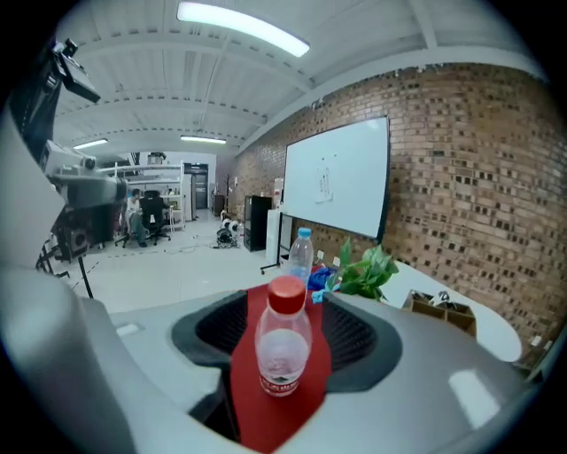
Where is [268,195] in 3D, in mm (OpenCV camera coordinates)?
(-318, -623, 2683)

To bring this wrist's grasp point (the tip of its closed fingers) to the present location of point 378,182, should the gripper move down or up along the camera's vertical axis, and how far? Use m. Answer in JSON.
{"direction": "up", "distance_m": 0.366}

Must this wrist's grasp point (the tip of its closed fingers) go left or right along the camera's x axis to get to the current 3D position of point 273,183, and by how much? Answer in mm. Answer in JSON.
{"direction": "left", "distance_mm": 210}

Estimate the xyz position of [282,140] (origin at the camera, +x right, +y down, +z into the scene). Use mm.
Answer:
(-42, -1560, 2204)

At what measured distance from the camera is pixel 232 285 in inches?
61.83

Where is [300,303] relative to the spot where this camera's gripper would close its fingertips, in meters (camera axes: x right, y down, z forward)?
(0.022, 0.017, 0.003)

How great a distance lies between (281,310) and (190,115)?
4122 mm

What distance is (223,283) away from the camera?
5.223 feet

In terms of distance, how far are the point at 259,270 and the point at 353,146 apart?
6.368ft

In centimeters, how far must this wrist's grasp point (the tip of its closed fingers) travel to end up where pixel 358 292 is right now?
31.4

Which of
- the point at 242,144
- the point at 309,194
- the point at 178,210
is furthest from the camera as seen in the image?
the point at 242,144

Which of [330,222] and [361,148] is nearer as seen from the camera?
[361,148]

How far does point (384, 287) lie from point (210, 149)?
5.310 meters

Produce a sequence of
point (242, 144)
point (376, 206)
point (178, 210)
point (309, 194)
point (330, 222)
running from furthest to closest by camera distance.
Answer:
point (242, 144)
point (178, 210)
point (309, 194)
point (330, 222)
point (376, 206)

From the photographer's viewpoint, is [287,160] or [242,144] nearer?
[287,160]

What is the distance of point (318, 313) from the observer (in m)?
0.349

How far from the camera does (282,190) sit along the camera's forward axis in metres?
1.819

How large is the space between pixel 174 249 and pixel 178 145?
341.3cm

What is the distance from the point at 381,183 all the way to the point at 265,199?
2.019 meters

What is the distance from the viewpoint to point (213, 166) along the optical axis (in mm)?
5281

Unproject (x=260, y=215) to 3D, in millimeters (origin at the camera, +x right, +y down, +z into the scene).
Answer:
(-452, -194, 2537)

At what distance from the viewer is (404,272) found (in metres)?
0.789

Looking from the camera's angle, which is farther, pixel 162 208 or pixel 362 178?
pixel 162 208

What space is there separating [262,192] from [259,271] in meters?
1.726

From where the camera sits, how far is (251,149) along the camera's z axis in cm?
334.0

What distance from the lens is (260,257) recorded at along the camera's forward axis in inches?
94.21

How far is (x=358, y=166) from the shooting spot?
0.925 metres
